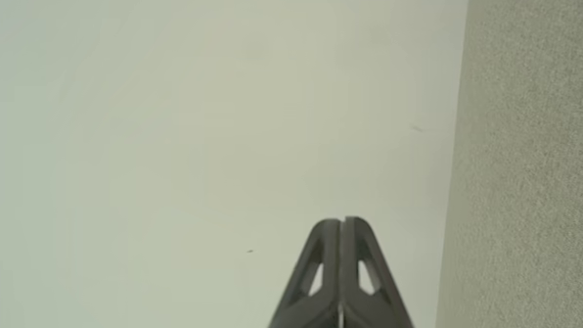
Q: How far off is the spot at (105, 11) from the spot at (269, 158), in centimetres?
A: Approximately 24.9 cm.
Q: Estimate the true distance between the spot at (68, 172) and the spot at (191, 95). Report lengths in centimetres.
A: Approximately 17.4 cm.
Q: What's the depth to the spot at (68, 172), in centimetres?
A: Approximately 61.8 cm.
